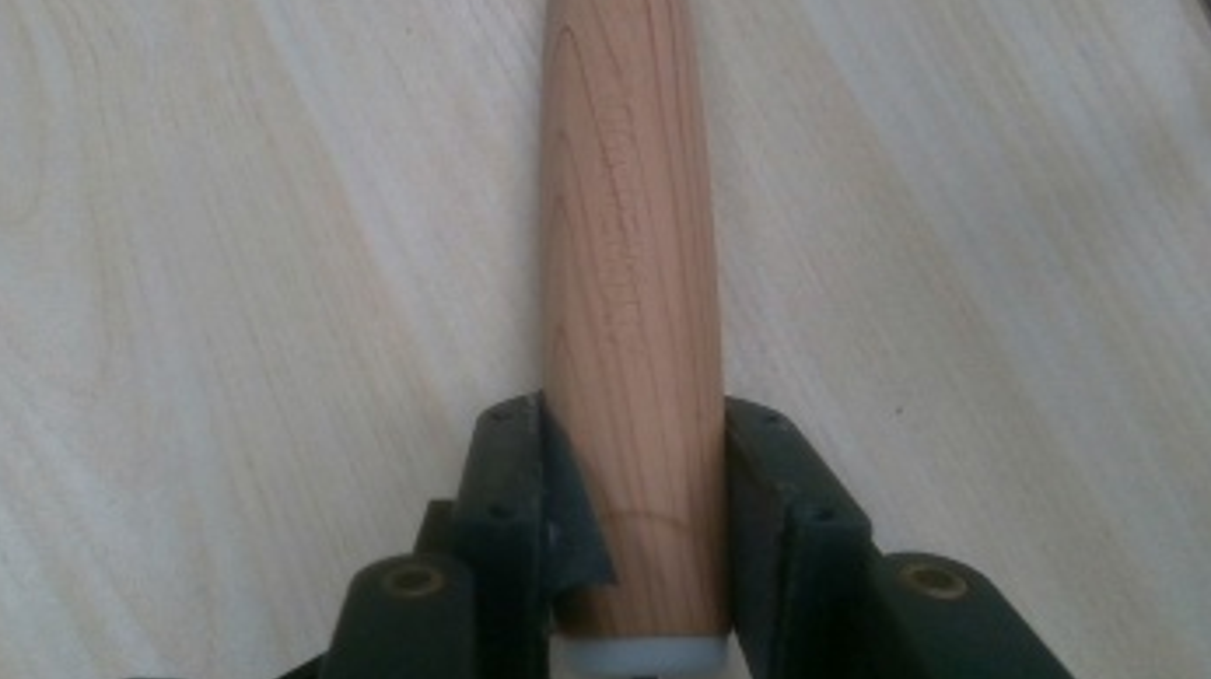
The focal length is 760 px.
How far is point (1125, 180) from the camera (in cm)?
12.2
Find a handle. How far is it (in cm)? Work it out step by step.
Position in the image: (635, 320)
Opposite edges: (544, 316), (719, 309)
Span in the image = sqrt((719 - 544)^2 + (316 - 309)^2) = 175 px
Actual span ≈ 2.0 cm
Depth = focal length * actual span / span in the image = 760 * 2.0 / 175 = 8.7 cm
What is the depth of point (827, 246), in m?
0.12
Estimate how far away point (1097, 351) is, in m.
0.12
